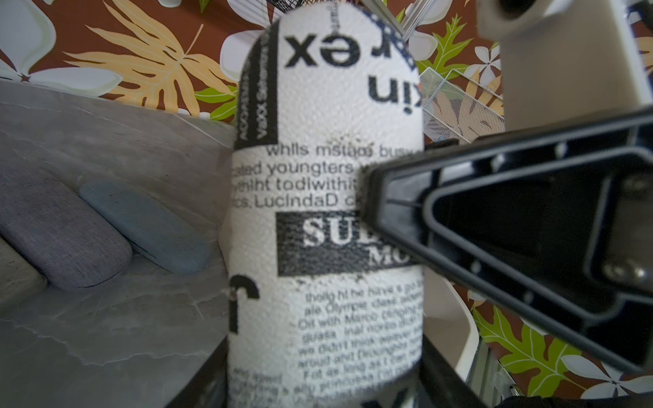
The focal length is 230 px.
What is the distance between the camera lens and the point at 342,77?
0.06 m

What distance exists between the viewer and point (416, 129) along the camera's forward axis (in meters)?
0.07

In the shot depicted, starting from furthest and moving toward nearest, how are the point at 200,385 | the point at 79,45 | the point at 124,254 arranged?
the point at 79,45 → the point at 124,254 → the point at 200,385

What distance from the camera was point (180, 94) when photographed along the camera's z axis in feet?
1.62

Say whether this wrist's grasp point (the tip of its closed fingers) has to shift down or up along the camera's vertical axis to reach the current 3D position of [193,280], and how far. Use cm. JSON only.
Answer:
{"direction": "down", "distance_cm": 4.6}

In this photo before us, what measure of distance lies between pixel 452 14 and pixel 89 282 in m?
0.88

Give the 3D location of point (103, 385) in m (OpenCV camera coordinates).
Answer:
(-0.197, 0.153, 0.203)

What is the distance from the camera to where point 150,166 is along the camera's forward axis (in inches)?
14.48

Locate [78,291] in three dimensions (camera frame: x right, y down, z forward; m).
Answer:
(-0.249, 0.085, 0.230)

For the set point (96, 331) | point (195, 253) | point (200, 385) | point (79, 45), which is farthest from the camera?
point (79, 45)

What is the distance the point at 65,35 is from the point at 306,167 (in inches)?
21.00

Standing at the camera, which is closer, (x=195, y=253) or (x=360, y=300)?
(x=360, y=300)

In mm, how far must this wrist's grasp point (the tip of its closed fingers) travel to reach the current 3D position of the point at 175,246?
260

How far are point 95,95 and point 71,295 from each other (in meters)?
0.37

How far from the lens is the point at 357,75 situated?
6.2 cm

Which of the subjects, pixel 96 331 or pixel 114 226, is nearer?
pixel 96 331

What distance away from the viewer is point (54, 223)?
226mm

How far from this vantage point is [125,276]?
0.26 m

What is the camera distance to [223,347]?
68 mm

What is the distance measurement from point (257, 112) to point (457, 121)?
2.288ft

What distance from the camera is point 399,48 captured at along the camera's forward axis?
0.07m

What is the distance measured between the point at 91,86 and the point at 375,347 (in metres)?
0.59

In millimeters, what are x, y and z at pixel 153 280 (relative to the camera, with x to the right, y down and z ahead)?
(-205, 88, 274)

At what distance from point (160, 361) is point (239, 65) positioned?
0.52 m

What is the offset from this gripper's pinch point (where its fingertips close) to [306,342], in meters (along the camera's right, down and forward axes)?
(-0.005, -0.018, -0.038)

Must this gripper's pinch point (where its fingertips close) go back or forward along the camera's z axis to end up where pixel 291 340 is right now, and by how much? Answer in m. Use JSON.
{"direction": "back", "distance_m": 0.038}

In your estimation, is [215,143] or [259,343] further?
[215,143]
